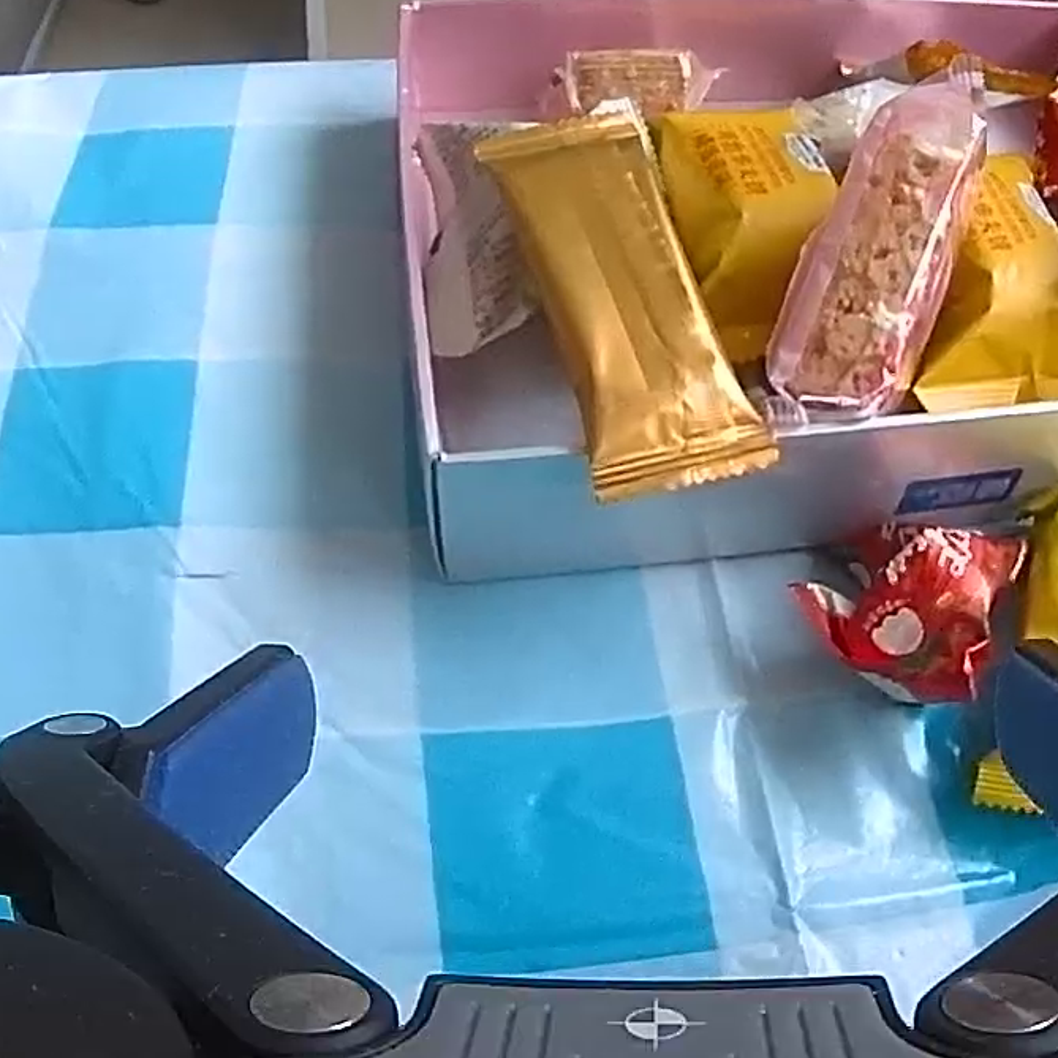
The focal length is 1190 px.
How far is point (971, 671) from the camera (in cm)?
24.2
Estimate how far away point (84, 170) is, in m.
0.355
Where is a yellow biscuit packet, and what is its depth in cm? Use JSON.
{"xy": [750, 184], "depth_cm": 30.9}
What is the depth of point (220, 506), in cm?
27.6
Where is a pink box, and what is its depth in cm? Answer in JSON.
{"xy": [513, 505], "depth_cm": 25.4}
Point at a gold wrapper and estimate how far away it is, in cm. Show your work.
Pixel: (661, 404)
Edges: (552, 329), (694, 280)
Apparent size = √((694 − 552)² + (329 − 280)²) = 150 px
Actual size ≈ 3.4 cm
Distance from the camera = focal length × actual size / apparent size = 1190 × 3.4 / 150 = 27.0 cm
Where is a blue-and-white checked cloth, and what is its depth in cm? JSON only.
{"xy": [29, 404], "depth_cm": 28.8}
